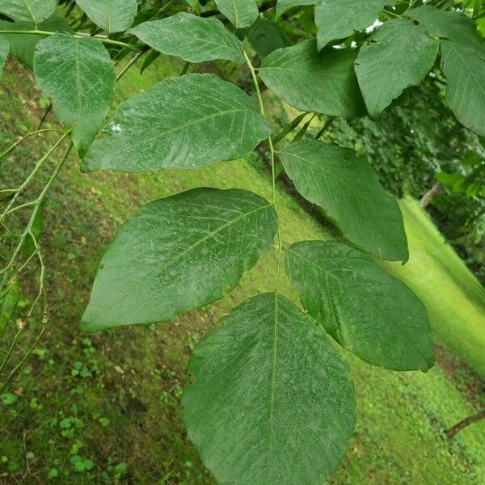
length (the green leaflet @ column 179, row 256) = 100 mm
grip width for the green leaflet @ column 179, row 256 = 52 mm
